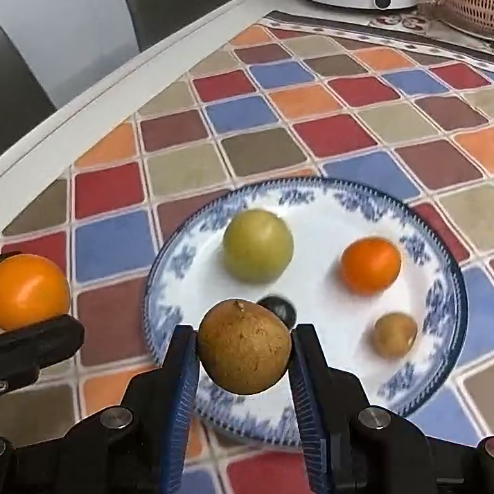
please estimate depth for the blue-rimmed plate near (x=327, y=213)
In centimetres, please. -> about 33.4 centimetres
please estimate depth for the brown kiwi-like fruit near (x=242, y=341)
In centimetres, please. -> about 10.9 centimetres
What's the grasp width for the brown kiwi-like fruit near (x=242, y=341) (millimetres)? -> about 26 millimetres
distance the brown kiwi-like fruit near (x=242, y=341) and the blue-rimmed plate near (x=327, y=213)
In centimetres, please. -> about 23.8 centimetres
